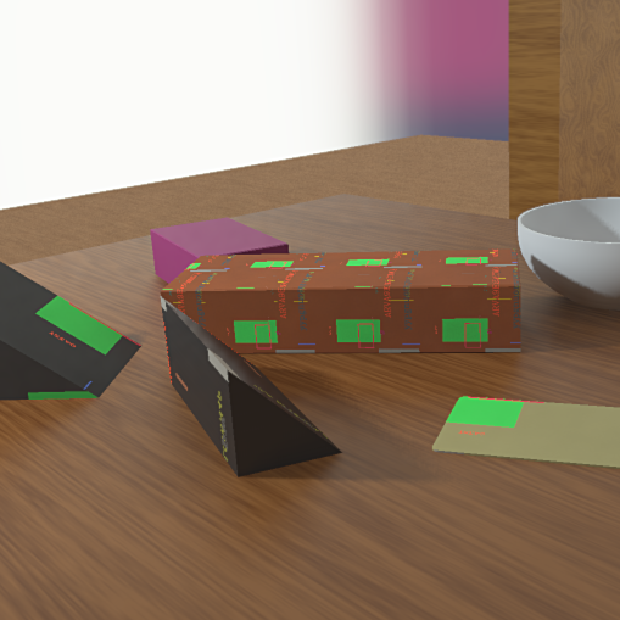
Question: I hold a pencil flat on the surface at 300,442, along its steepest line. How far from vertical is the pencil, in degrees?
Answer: 0 degrees

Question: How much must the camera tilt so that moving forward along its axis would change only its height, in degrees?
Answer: 73 degrees

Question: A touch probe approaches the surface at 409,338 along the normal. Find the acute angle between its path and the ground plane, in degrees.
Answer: 0 degrees

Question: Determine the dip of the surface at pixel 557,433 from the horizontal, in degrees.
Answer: 0 degrees

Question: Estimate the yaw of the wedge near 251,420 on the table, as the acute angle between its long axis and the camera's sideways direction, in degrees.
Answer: 69 degrees

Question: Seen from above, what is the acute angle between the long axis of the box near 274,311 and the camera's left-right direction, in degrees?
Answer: 10 degrees

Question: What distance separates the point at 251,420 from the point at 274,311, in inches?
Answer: 5 in

